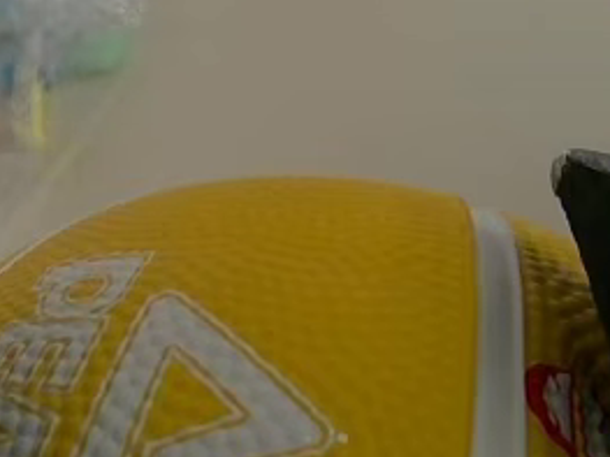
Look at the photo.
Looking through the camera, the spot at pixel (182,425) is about eight centimetres away.
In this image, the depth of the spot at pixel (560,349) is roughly ten centimetres.
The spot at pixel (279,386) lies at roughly nine centimetres from the camera.
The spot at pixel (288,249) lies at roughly eleven centimetres from the camera.
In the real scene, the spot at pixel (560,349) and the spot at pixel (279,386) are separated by three centimetres, point to point.
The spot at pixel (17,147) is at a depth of thirty-nine centimetres.
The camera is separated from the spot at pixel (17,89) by forty-one centimetres.
